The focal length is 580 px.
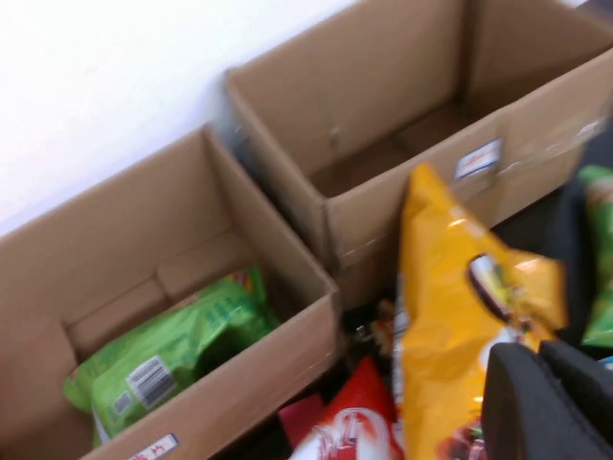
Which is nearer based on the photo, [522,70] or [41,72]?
[41,72]

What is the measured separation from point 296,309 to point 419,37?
318 millimetres

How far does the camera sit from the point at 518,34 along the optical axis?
58.4 cm

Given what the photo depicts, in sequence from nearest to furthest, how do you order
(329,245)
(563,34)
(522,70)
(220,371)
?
(220,371) → (329,245) → (563,34) → (522,70)

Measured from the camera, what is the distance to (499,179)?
511 mm

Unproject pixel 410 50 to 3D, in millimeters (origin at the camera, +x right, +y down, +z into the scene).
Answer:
(116, -203, 629)

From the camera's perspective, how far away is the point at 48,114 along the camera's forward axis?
458 mm

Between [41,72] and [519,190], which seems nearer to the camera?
[41,72]

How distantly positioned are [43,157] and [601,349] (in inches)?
19.91

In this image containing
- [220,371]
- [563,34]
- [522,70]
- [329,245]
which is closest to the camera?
[220,371]

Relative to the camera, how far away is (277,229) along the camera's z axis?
0.460 metres

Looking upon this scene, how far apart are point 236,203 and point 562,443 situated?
0.491 meters

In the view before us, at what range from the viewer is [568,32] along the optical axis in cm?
52.9

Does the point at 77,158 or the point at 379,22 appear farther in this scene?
the point at 379,22

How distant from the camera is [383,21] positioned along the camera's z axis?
57.8cm

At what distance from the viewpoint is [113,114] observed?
19.30 inches

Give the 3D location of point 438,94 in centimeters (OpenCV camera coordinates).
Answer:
(16.4, -17.6, 70.9)

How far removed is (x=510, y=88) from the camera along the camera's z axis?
2.077 ft

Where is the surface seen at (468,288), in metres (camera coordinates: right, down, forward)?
(0.118, 0.036, 0.413)

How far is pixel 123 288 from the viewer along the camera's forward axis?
595mm

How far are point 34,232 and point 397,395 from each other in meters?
0.323

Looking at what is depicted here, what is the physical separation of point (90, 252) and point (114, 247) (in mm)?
22

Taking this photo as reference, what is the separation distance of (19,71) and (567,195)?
53.6cm
